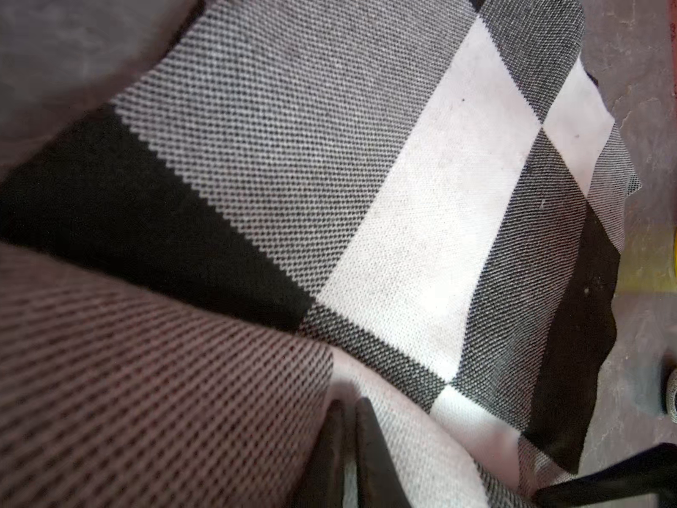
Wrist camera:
> What's the depth to the scarf seen at <386, 220>?
(A) 5.4 cm (B) 11.2 cm (C) 23.2 cm
B
> Guess how far point <454, 279> is from the lens.
(A) 5.1 cm (B) 20.5 cm (C) 8.2 cm (D) 12.9 cm
D
> Compare the depth of point <430, 131> and point <362, 452>. Which is farther?
(A) point <362, 452> (B) point <430, 131>
B
> Say the depth of point <460, 267>.
(A) 20.8 cm (B) 13.1 cm
B
> Tell me whether point <427, 393> is closer to the camera than point <217, 431>.
(A) No (B) Yes
A
> For this image, determine the depth of point <236, 23>.
(A) 5.3 cm (B) 8.8 cm
B
